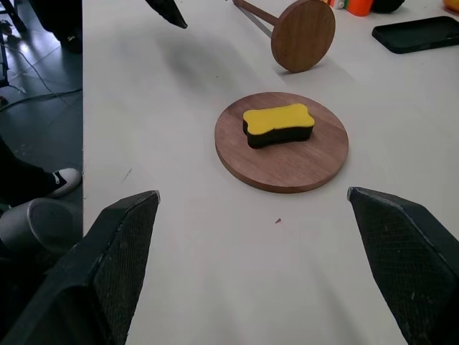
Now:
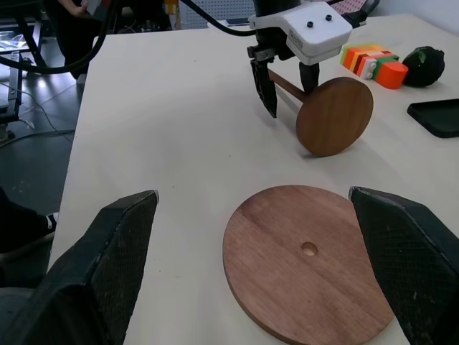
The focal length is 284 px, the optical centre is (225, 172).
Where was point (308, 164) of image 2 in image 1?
[283, 79]
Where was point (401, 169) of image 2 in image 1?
[360, 78]
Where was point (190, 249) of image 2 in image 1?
[190, 141]
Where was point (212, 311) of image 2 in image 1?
[210, 176]
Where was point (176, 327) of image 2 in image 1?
[184, 186]
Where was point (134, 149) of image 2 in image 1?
[136, 76]
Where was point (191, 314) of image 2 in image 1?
[195, 178]
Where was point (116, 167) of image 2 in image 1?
[123, 90]
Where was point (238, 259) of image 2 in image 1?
[227, 142]
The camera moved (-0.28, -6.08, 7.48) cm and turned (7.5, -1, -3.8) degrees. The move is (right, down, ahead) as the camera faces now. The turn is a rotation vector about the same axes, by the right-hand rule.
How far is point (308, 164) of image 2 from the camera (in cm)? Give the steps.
In image 1: (283, 79)
Lens distortion: small
With the camera's turn undone = (283, 79) rotated by (-7.5, 1, 3.8) degrees = (291, 122)
Disparity in y = 122 - 164 = -42 px
Pixels from centre = 122 - 172 = -50 px
Depth = (focal length · move down - pixels from centre · move ahead) / disparity = (284 · (-6.08) - (-50) · 7.48) / (-42) = (-1726.72 - (-374)) / (-42) = -1352.72 / (-42) = 32.2 cm
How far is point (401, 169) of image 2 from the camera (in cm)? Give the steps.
In image 1: (360, 78)
Lens distortion: small
With the camera's turn undone = (360, 78) rotated by (-7.5, 1, 3.8) degrees = (366, 126)
Disparity in y = 126 - 169 = -43 px
Pixels from centre = 126 - 172 = -46 px
Depth = (focal length · move down - pixels from centre · move ahead) / disparity = (284 · (-6.08) - (-46) · 7.48) / (-43) = (-1726.72 - (-344.08)) / (-43) = -1382.64 / (-43) = 32.2 cm
